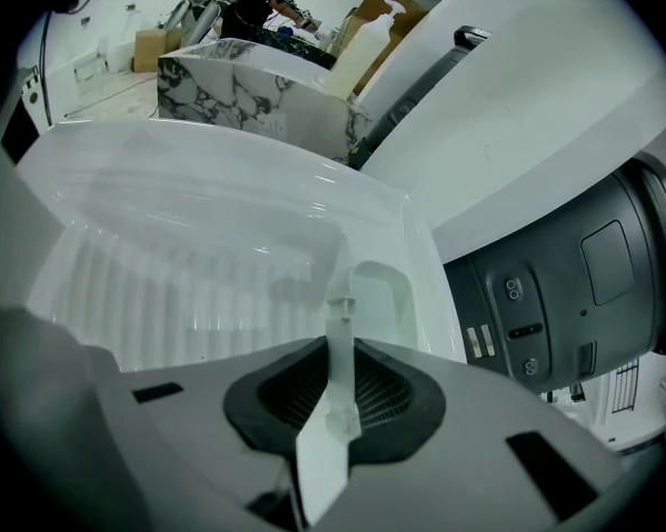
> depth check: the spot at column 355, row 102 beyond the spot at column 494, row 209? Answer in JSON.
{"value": true}
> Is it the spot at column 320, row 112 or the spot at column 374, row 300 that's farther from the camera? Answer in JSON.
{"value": "spot at column 320, row 112"}
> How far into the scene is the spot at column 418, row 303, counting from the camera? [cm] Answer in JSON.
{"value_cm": 15.0}
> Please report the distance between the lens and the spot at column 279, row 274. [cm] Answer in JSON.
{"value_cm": 15.6}
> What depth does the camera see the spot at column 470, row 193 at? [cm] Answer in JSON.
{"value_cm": 14.6}
